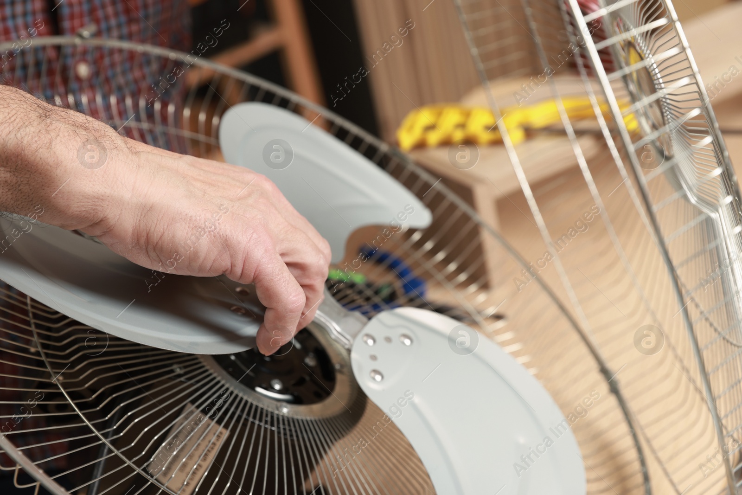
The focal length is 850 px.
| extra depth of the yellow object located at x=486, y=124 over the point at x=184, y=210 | 0.45 m |
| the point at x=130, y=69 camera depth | 0.81 m |
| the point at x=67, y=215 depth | 0.46 m |
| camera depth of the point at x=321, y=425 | 0.54 m |
